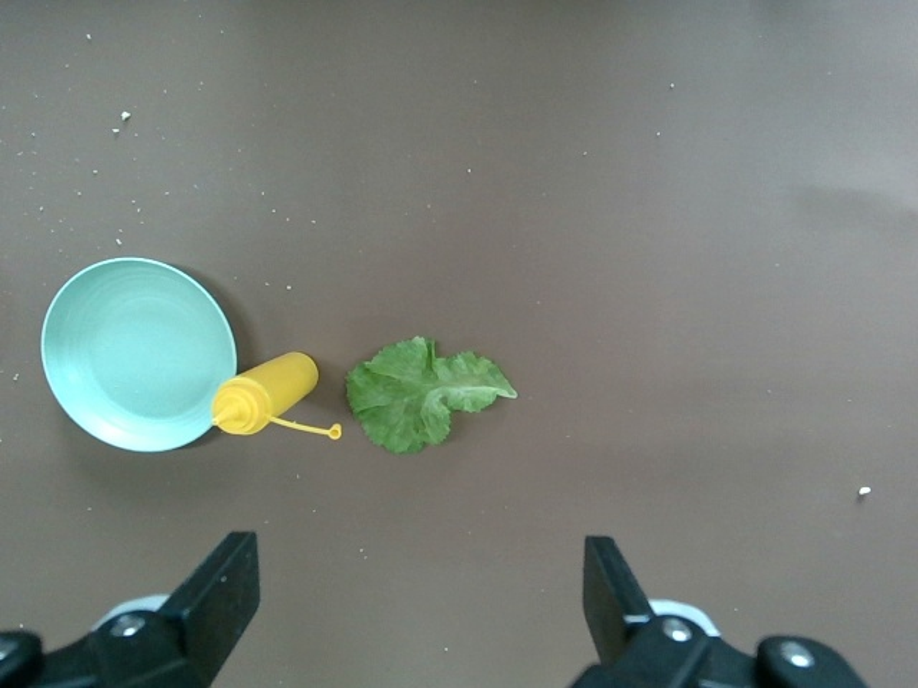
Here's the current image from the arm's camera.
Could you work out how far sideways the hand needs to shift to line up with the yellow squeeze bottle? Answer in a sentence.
That's 5.9 inches to the left.
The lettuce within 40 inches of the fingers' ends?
Yes.
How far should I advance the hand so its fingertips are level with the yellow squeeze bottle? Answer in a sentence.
The yellow squeeze bottle is 10.5 inches ahead.
